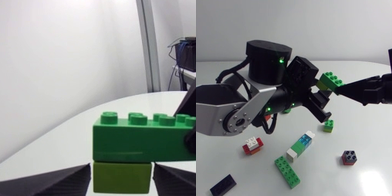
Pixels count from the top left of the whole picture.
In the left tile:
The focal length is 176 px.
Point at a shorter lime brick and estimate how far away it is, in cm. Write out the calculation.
Location: (122, 177)
Endpoints: (93, 177), (150, 179)
Size in pixels = √((150 − 93)² + (179 − 177)²) = 57 px
Real size ≈ 3.1 cm
Distance from the camera = focal length × real size / size in pixels = 176 × 3.1 / 57 = 9.6 cm
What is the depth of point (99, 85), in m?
0.916
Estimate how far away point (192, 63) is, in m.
1.141
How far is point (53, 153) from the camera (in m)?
0.552
